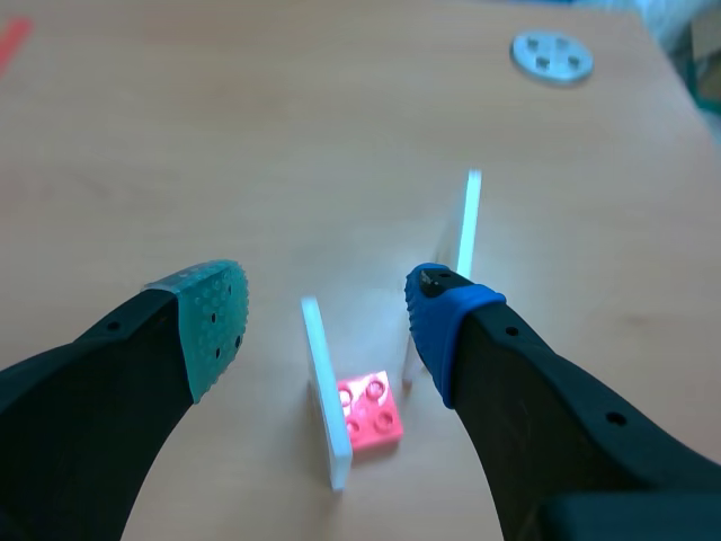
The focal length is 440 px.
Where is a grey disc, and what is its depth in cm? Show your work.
Location: (552, 53)
Endpoints: (512, 45), (593, 68)
Size in the image = √((593 − 512)² + (68 − 45)²) = 84 px
True size ≈ 8.3 cm
Distance from the camera = focal length × true size / size in the image = 440 × 8.3 / 84 = 43.5 cm
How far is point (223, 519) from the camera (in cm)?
20.5
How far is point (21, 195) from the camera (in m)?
0.290
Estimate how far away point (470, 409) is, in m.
0.082
